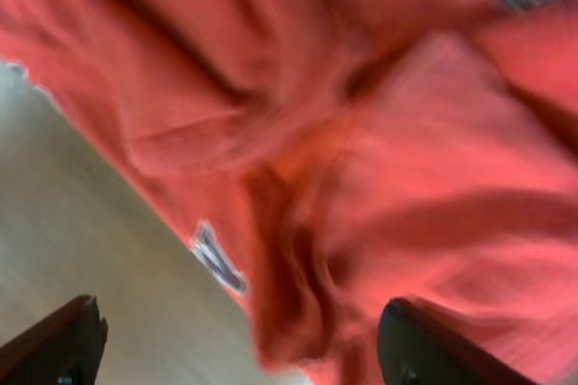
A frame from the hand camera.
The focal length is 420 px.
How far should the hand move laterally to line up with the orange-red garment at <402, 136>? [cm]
6.8 centimetres to the right or so.
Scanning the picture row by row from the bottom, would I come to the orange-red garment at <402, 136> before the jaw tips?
No.
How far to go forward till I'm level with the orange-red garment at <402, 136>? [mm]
96 millimetres from the fingertips.
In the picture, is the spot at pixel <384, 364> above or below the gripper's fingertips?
In the picture, the spot at pixel <384, 364> is below the gripper's fingertips.
